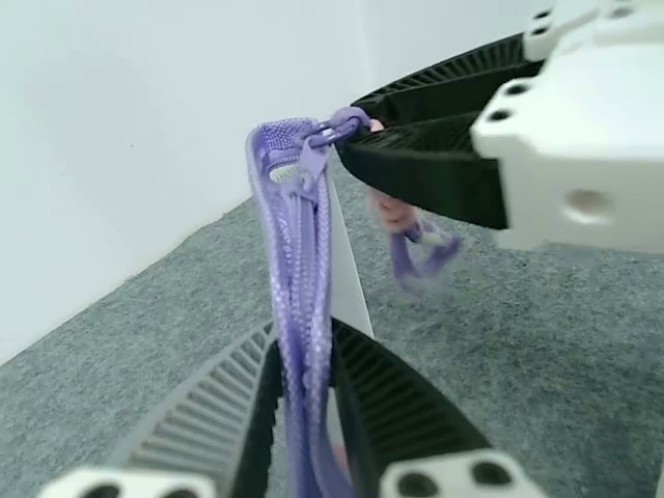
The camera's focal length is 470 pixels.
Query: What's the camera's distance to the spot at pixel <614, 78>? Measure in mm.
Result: 103 mm
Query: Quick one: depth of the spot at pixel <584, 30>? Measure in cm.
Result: 12.0 cm
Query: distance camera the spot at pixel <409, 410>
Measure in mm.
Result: 92 mm
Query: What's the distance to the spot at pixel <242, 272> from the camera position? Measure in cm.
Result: 48.4 cm
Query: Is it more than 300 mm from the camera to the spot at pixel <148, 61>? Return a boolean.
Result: true
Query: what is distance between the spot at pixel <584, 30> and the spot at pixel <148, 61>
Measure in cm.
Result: 47.0 cm
